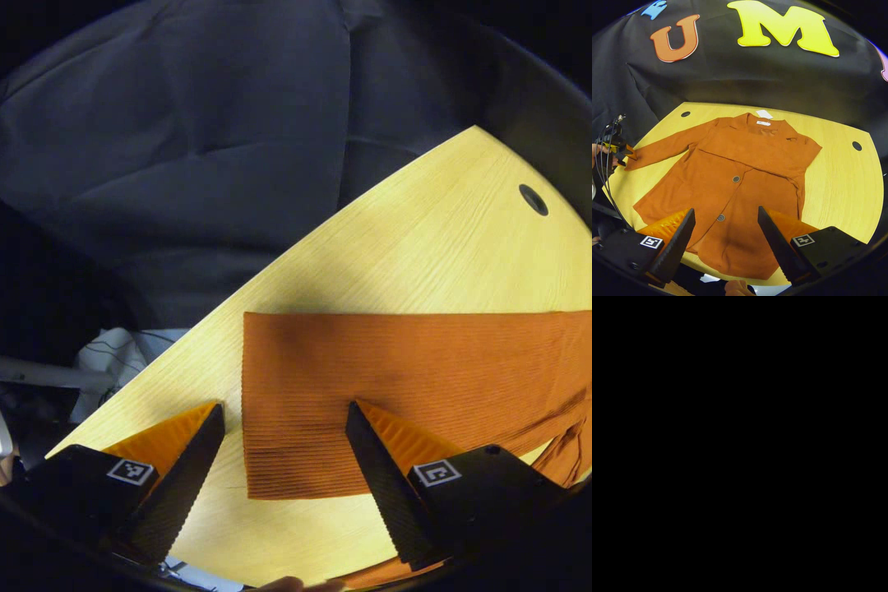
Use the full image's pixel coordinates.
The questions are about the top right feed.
**Question:** Next: the spot at (680, 69) or the spot at (801, 81), which is closer to the camera?
**Answer:** The spot at (801, 81).

**Question:** From the camera, how far is the coat seen at (742, 176)? Give it in centimetres.
**Answer:** 36.5 cm.

**Question:** For this image, determine the depth of the spot at (782, 176). Give it in centimetres.
**Answer:** 35.3 cm.

**Question:** Say which is nearer to the lens: the spot at (662, 127) or the spot at (789, 139).
**Answer:** The spot at (789, 139).

**Question:** Q: distance between the spot at (782, 176) and the spot at (789, 139)? Give it in centimetres.
**Answer:** 16.7 cm.

**Question:** How far is the spot at (812, 200) from me, looking through this camera? Give it in centimetres.
**Answer:** 29.8 cm.

